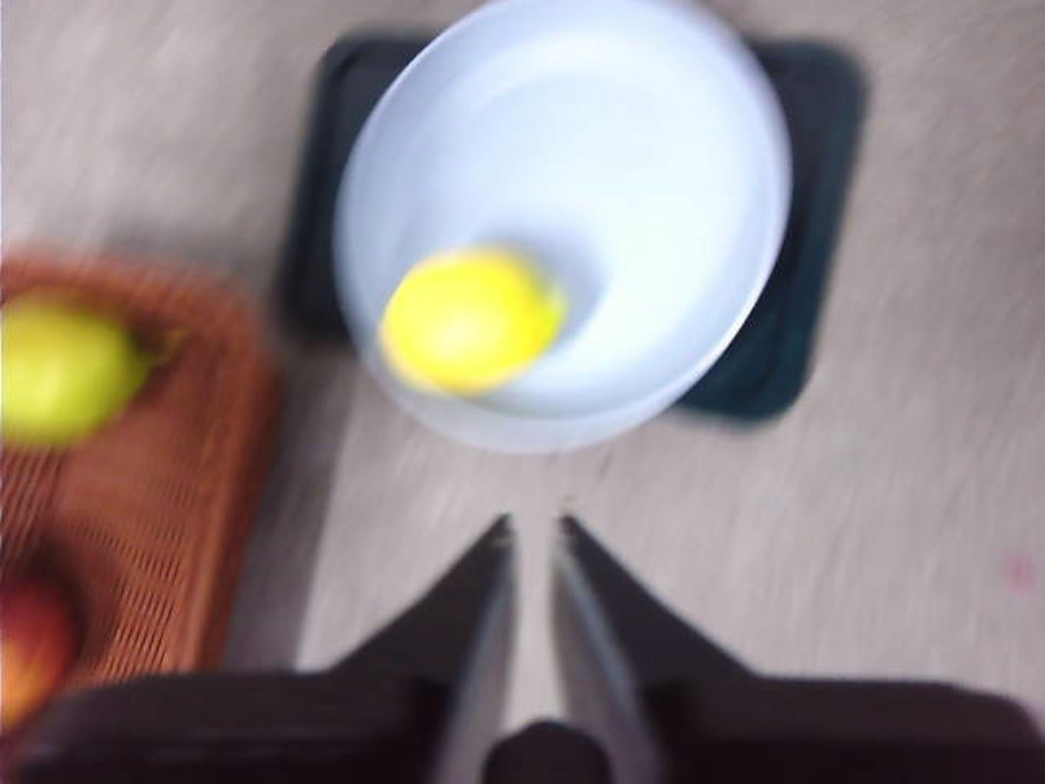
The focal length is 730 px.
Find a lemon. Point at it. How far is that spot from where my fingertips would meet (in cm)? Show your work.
Where the fingertips would meet: at (541, 566), depth ≈ 12.3 cm
Lemon: at (469, 320), depth ≈ 28.9 cm
Ahead = object depth - fingertip depth = 28.9 - 12.3 = 16.6 cm
Right of the fingertips ≈ -2.7 cm
Down from the fingertips ≈ -5.7 cm
Distance = √(ahead² + right² + down²) = √(16.6² + (-2.7)² + (-5.7)²) = 17.8 cm
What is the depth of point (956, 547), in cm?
27.6
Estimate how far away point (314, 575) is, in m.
0.381
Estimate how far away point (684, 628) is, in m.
0.093
